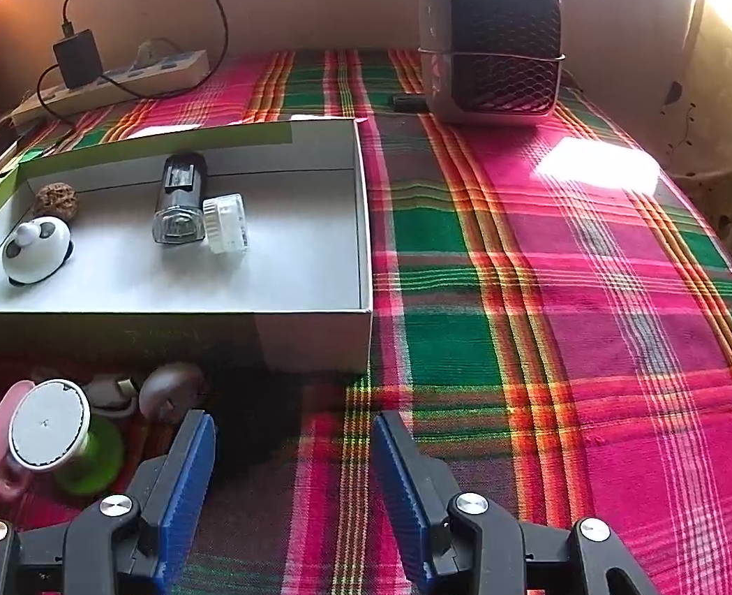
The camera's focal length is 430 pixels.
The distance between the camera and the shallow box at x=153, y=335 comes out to 14 cm.
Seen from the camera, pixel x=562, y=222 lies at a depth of 23 cm.
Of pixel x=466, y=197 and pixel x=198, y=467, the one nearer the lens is pixel x=198, y=467.
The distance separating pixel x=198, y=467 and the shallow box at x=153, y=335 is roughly 6 cm.
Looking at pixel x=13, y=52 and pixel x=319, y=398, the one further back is pixel x=13, y=52.
